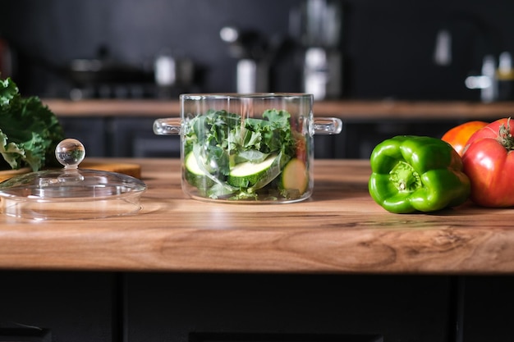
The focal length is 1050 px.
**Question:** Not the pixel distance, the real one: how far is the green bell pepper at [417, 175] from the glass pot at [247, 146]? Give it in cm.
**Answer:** 19.7 cm

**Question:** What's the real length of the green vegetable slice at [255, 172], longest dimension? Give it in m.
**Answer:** 0.062 m

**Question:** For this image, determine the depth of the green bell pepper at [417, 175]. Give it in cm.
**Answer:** 120.2 cm

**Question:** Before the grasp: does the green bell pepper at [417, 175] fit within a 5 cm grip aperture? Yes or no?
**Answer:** No

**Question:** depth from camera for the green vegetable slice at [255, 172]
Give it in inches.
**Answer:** 47.2 in

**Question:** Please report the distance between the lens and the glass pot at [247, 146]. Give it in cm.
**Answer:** 119.8 cm

